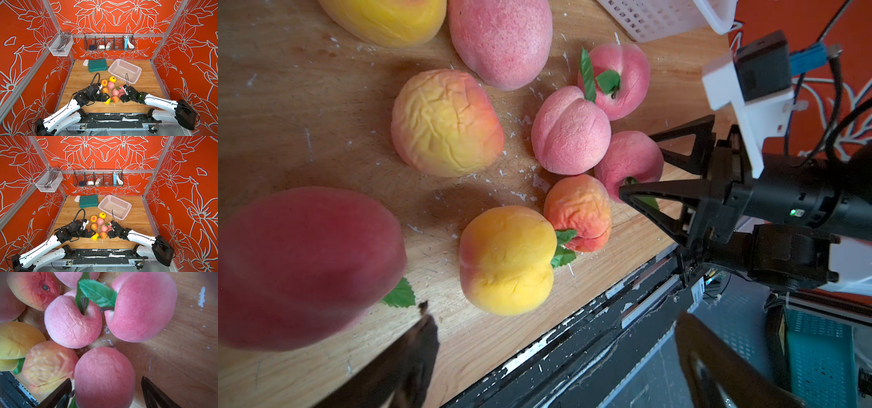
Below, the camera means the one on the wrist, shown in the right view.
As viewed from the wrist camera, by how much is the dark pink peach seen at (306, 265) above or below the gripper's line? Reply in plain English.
Offset is 1.9cm up.
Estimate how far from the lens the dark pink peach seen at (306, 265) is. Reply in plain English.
Somewhere near 9.9cm.
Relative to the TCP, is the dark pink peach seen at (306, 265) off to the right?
No.
